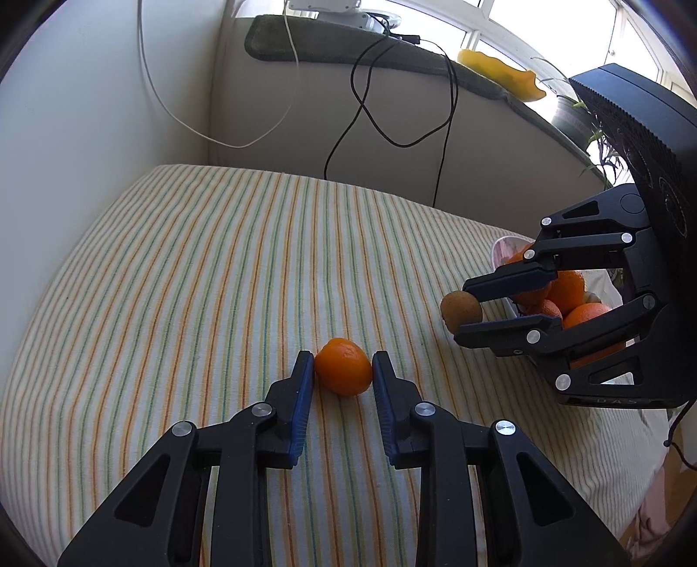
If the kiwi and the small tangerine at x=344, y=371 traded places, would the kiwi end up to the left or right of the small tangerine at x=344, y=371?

left

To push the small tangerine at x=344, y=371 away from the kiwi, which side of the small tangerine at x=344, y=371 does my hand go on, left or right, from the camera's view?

right

